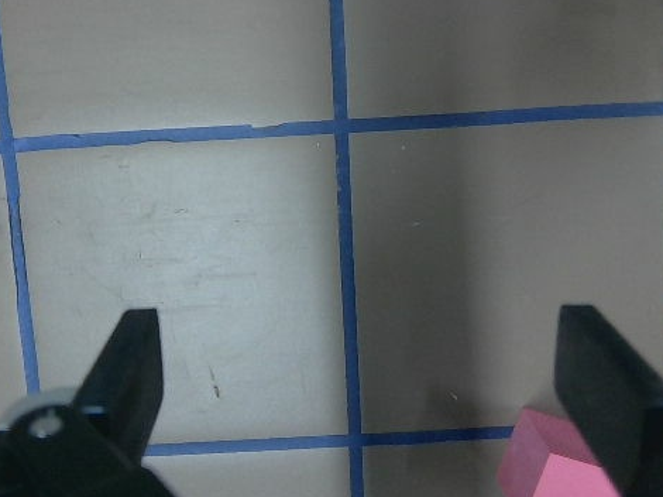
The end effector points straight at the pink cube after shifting 138mm right and 213mm down.
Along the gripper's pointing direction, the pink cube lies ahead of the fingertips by 236mm.
